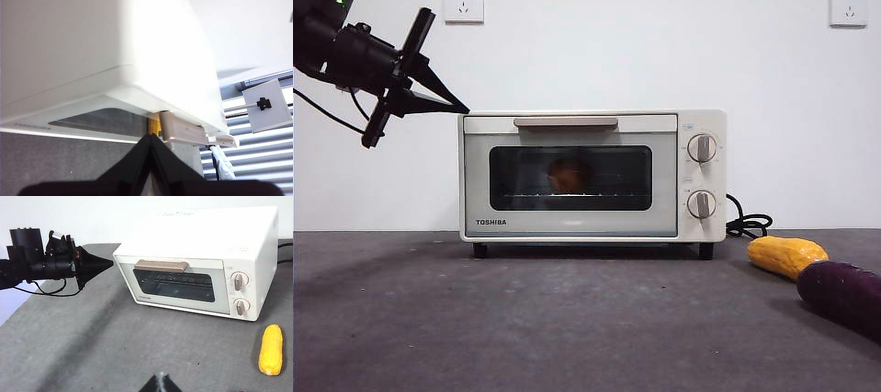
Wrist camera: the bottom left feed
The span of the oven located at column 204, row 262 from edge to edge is 26 centimetres.
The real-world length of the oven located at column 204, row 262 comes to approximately 41 centimetres.
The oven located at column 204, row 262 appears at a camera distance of 55 centimetres.
